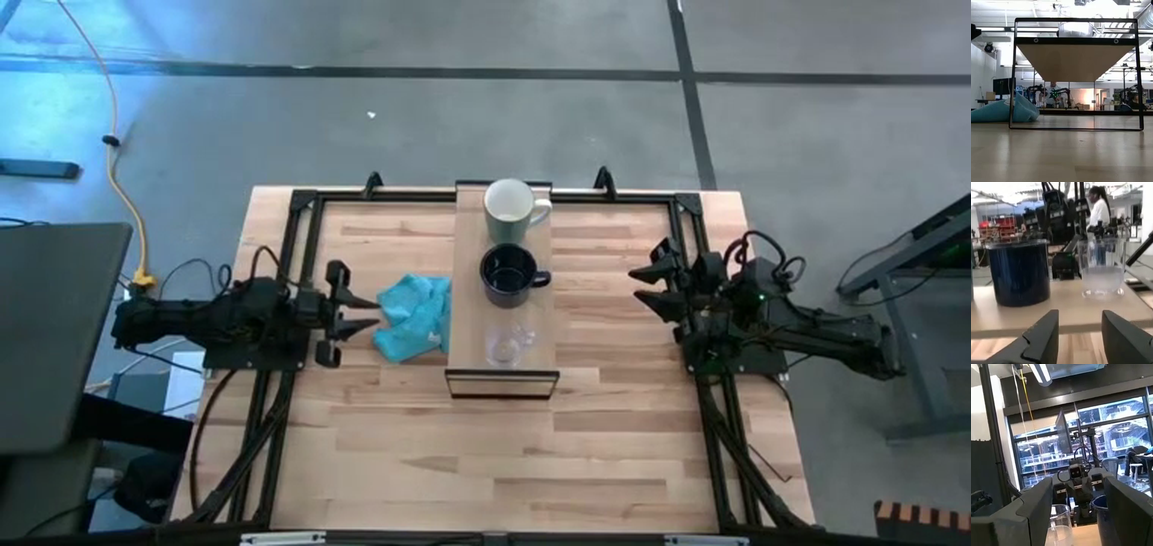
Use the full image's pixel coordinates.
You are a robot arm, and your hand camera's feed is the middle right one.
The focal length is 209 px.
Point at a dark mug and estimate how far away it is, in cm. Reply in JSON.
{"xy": [1018, 273], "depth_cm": 28.2}
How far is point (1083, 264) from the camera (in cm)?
31.2
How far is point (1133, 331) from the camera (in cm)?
7.9
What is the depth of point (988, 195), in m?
4.41
